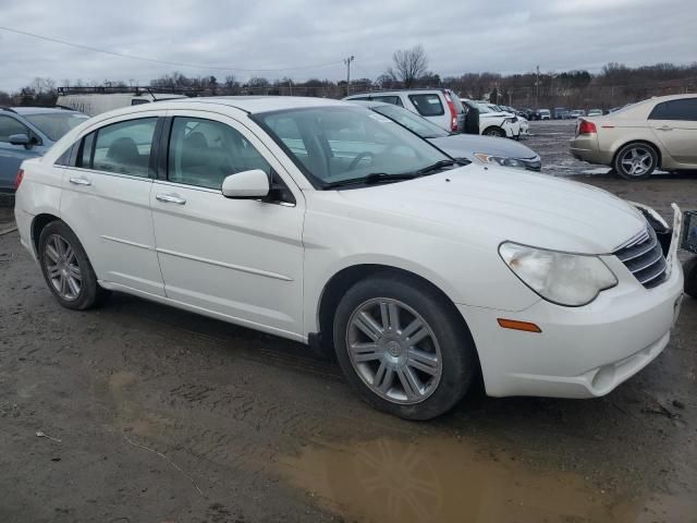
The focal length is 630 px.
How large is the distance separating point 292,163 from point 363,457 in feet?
5.46

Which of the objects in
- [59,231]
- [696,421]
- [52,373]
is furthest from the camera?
[59,231]

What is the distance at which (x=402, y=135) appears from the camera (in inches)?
181

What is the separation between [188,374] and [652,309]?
271cm

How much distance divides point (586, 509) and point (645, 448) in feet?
1.96

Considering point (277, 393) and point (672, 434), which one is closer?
point (672, 434)

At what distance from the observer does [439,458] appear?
120 inches

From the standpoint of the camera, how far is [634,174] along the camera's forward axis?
470 inches

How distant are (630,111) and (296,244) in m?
10.4

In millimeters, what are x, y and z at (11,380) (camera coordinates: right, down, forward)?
(-2146, 759, 4027)

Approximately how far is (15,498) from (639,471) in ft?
9.25

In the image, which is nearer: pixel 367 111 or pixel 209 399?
pixel 209 399

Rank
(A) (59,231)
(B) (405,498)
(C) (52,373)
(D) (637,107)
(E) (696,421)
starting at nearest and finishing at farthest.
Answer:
(B) (405,498), (E) (696,421), (C) (52,373), (A) (59,231), (D) (637,107)

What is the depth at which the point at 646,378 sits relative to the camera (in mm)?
3730

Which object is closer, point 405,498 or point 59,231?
point 405,498

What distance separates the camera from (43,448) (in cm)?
324

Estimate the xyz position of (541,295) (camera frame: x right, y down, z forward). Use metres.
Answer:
(0.87, 0.15, 2.84)

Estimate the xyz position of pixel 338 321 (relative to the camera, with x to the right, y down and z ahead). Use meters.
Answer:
(-0.06, 0.33, 3.43)

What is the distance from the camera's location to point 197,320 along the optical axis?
4.90m

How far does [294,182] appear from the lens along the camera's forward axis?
357cm

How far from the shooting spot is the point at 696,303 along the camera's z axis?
486 centimetres

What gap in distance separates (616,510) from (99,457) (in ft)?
7.90

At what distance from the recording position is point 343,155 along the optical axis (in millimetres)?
4020
